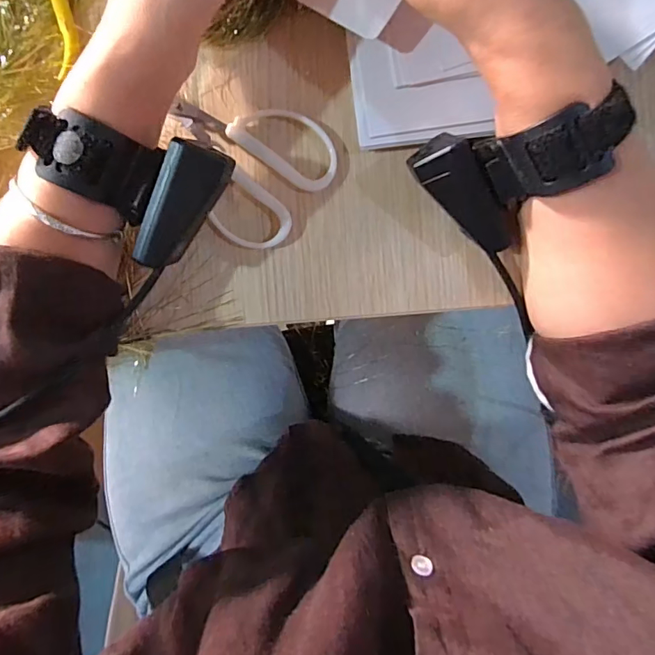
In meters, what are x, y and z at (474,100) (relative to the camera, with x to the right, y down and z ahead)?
(0.082, -0.131, 0.268)

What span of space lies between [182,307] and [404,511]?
0.198 metres

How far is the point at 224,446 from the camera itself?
485mm

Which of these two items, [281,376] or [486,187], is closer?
[486,187]

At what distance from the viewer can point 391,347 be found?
0.509 meters

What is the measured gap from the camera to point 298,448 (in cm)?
44.0

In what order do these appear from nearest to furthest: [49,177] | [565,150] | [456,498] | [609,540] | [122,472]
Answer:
[49,177]
[565,150]
[609,540]
[456,498]
[122,472]

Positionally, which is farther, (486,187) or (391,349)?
(391,349)

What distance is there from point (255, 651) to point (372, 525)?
11.1 centimetres

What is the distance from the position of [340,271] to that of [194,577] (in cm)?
23.1

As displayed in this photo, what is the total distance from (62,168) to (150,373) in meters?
0.305

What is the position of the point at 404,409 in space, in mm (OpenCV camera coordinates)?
(70, 75, 501)

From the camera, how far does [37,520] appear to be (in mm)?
228

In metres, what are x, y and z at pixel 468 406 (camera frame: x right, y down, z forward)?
(0.129, 0.069, 0.495)

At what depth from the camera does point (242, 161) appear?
0.287m

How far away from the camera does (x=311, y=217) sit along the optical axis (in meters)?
0.297

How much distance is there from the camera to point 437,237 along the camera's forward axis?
308mm

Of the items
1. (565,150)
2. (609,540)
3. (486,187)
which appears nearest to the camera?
(565,150)

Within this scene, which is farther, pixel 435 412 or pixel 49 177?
pixel 435 412

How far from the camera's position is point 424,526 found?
339 mm

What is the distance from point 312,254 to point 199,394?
9.69 inches

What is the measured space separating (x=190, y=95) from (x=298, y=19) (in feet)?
0.277

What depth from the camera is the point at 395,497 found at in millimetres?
355
